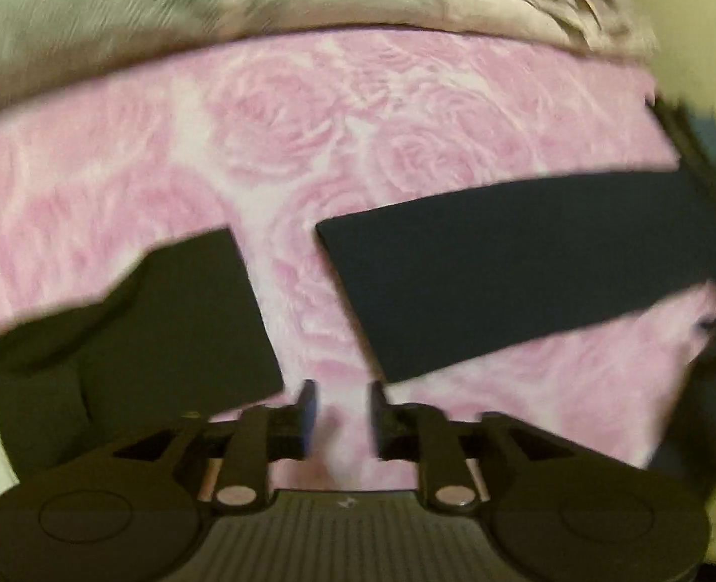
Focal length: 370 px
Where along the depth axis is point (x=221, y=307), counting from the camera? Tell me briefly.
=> Approximately 200 mm.
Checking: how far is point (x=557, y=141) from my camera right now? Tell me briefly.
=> Somewhere near 390 mm.
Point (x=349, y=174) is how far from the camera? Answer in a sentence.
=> It's about 266 mm away.
